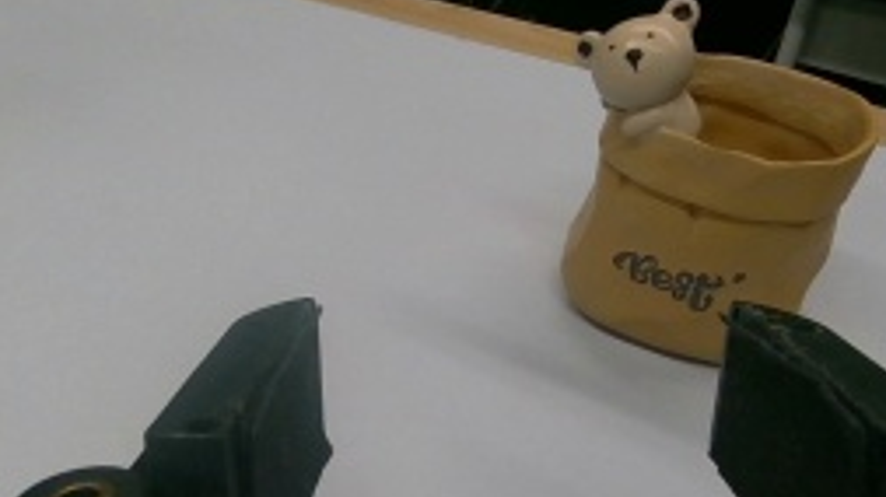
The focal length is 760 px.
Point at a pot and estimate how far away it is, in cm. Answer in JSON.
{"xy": [716, 229], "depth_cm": 21.6}
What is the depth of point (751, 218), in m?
0.212
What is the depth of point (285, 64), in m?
0.428
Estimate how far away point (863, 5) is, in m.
1.457
